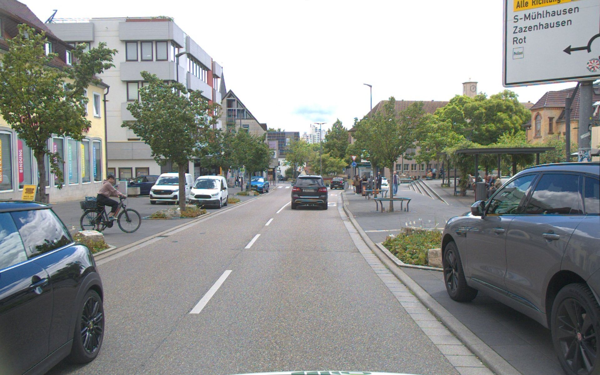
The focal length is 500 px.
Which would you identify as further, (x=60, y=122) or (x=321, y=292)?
(x=60, y=122)

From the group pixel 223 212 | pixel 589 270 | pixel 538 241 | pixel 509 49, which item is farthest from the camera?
pixel 223 212

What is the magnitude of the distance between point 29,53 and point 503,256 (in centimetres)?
921

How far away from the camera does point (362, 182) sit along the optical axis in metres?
39.1

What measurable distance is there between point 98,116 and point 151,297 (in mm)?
31721

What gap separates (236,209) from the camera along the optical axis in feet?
86.9

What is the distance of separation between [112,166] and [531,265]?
44452 millimetres

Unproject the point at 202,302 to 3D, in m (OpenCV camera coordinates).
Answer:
(-1.33, 1.45, 6.54)

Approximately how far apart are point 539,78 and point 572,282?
4.77 metres

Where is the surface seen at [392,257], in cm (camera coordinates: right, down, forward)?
(176, 141, 1023)

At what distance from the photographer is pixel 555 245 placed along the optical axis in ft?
13.6

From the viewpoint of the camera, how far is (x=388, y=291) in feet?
23.7

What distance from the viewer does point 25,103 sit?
32.4 ft

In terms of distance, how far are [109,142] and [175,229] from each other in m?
30.9

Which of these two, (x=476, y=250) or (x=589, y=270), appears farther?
(x=476, y=250)

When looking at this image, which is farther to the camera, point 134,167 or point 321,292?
point 134,167

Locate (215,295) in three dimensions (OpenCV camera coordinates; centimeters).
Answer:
(-122, 145, 688)

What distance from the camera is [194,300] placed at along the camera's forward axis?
664cm

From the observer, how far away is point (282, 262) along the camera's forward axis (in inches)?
382

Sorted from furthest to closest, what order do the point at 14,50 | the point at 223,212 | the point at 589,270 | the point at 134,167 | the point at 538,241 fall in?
1. the point at 134,167
2. the point at 223,212
3. the point at 14,50
4. the point at 538,241
5. the point at 589,270

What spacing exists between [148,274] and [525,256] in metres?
6.26

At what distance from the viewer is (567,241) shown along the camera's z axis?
401 cm

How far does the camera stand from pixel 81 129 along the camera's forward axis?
35.5 ft
